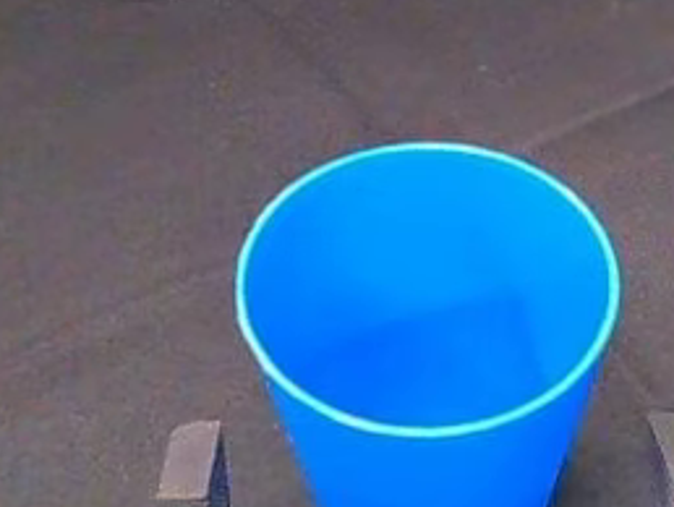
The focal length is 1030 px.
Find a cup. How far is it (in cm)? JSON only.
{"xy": [424, 288], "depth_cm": 21.5}
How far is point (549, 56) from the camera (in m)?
0.354
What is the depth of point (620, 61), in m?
0.349
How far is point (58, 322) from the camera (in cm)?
27.4
